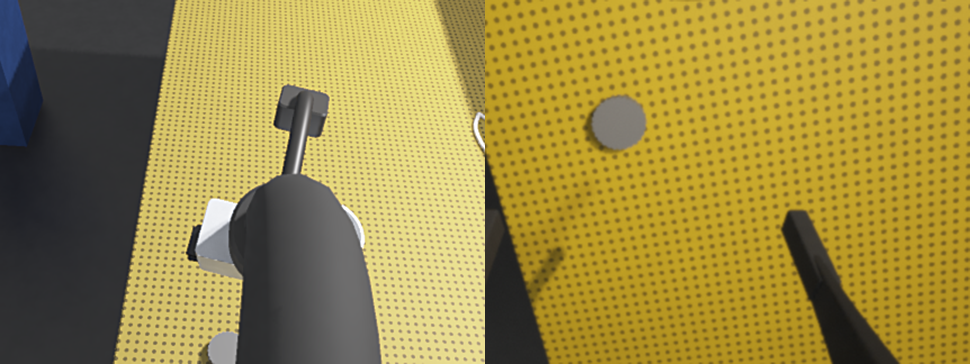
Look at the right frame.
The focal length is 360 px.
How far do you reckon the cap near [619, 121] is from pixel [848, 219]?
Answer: about 22.7 cm
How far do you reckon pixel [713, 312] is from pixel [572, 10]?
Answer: about 31.6 cm
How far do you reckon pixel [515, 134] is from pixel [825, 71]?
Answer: about 27.2 cm
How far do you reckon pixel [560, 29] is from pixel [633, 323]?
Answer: about 29.7 cm
